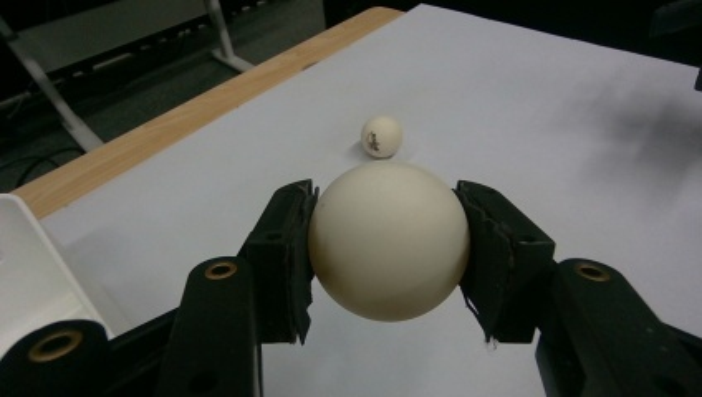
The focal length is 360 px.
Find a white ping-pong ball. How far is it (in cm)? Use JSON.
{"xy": [381, 131], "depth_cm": 33.1}
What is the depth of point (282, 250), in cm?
7.2
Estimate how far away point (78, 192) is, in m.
0.37
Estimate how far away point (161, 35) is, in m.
1.92
